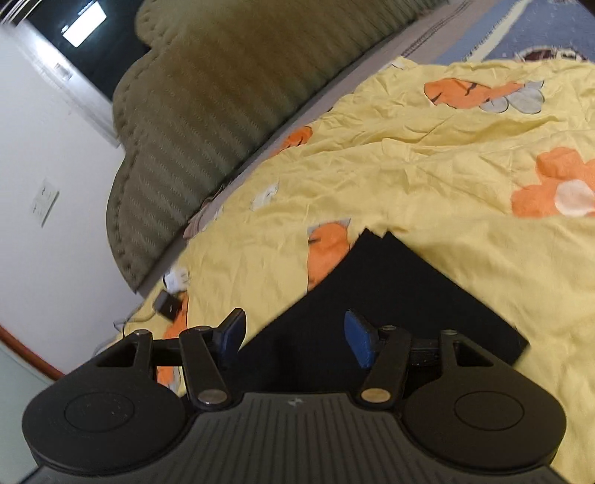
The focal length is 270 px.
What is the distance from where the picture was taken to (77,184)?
793 millimetres

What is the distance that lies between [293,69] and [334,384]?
1043mm

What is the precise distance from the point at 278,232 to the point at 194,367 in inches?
10.83

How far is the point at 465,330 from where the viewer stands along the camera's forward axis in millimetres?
124

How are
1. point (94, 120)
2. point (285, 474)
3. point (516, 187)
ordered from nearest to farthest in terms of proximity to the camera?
1. point (285, 474)
2. point (516, 187)
3. point (94, 120)

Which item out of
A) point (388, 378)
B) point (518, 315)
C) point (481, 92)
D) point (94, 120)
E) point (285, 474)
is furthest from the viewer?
point (94, 120)

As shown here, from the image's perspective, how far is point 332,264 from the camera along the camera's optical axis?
0.777ft

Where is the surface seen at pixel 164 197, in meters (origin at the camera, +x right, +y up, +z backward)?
(-0.453, 0.177, -0.891)

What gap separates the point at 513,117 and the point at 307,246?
0.840ft

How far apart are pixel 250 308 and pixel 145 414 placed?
23.7 centimetres

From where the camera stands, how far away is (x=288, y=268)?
27.8cm

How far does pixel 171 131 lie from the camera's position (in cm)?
82.3

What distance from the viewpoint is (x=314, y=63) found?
89.5cm

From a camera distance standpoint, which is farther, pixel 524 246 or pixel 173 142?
pixel 173 142

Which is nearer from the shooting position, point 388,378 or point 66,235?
point 388,378

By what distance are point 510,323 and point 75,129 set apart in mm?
1214

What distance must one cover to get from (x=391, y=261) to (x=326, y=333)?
69 millimetres

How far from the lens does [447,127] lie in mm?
255

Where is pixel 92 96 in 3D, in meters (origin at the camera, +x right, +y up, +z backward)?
(-0.766, 0.577, -0.734)

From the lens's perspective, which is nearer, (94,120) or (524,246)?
(524,246)

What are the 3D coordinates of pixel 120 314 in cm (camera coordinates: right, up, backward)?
(-75.1, -28.6, -101.4)

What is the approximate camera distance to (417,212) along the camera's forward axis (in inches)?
8.18

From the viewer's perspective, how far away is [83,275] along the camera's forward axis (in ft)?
2.957
